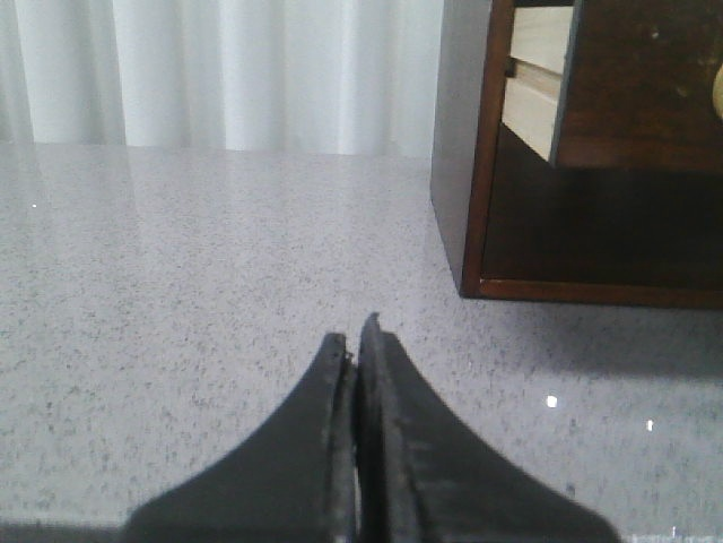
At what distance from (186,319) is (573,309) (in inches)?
9.54

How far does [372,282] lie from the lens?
0.387m

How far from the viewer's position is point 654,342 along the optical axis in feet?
1.057

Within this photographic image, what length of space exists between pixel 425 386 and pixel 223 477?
42mm

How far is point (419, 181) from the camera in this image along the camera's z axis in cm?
65.5

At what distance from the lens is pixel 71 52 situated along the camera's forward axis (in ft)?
2.431

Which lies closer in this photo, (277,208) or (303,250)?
(303,250)

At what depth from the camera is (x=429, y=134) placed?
2.526 ft

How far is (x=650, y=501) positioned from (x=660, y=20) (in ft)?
0.589

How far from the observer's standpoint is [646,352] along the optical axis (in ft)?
1.027

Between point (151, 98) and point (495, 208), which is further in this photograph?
point (151, 98)

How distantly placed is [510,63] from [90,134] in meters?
0.663

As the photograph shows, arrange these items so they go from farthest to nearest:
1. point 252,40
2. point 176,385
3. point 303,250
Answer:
point 252,40 > point 303,250 > point 176,385

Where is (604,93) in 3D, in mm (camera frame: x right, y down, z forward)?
(93, -59, 214)

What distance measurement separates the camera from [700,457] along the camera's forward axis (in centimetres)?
23.6

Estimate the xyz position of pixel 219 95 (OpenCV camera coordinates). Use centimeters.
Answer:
(-19.2, -20.2, 74.7)

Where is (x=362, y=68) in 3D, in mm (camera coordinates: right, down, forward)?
(0, -234, 732)

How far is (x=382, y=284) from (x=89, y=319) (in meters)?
0.184

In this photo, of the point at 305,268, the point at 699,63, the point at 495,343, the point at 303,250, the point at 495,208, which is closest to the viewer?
the point at 699,63

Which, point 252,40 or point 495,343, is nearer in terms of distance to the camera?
point 495,343

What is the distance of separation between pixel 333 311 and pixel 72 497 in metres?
0.174

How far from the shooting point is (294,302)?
357 millimetres

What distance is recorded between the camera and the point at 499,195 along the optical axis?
34.1 cm
